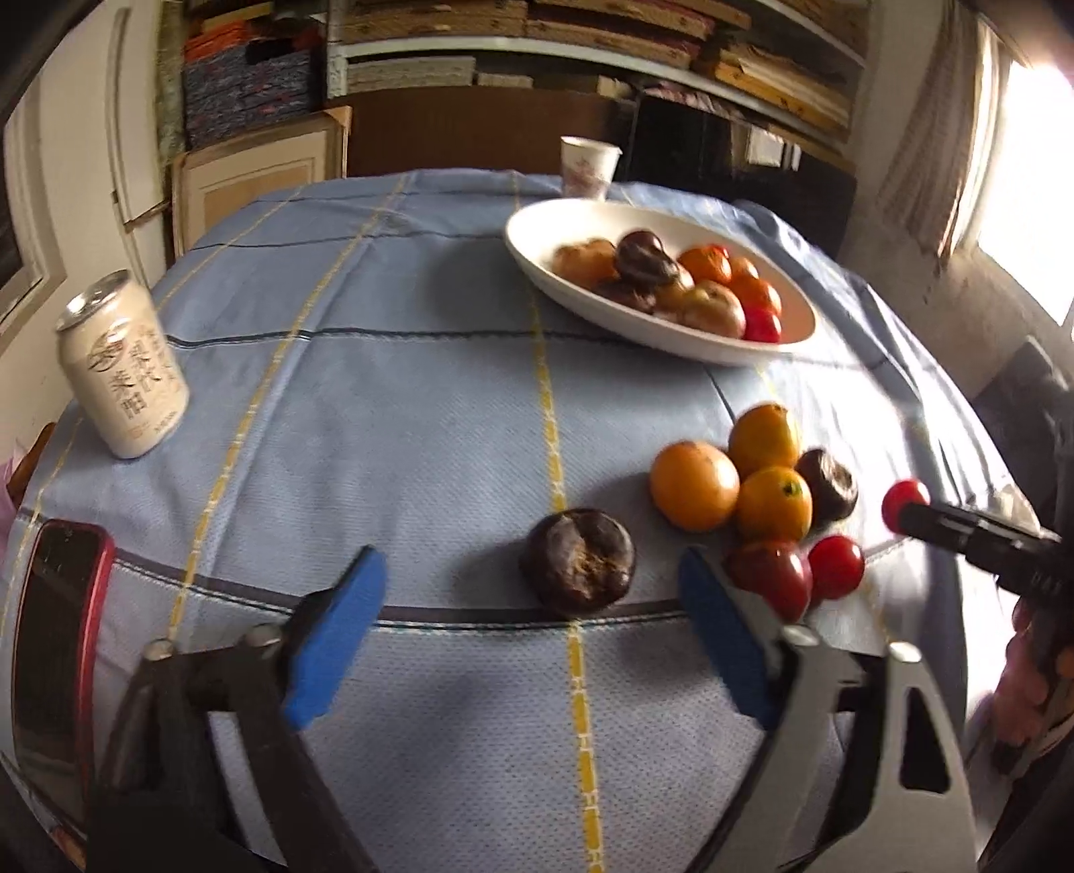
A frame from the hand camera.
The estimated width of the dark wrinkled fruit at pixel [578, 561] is 3.9 cm.
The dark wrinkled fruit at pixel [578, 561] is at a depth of 13.3 cm.
